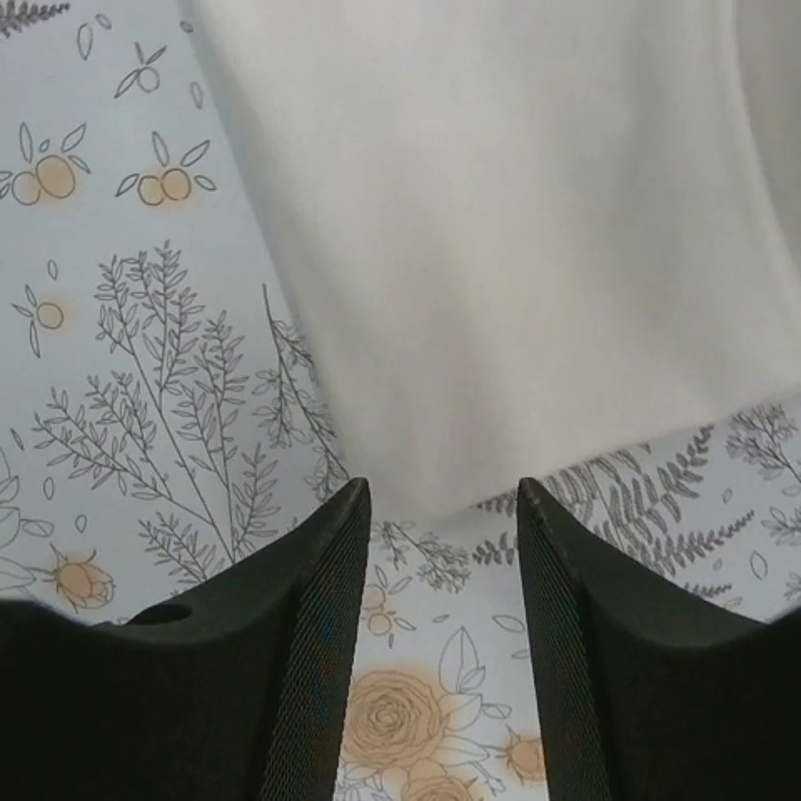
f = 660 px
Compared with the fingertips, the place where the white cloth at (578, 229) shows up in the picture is higher.
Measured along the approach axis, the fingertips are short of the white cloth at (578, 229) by 0.10 metres.
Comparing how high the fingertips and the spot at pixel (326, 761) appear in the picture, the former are higher.
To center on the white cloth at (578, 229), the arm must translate right.
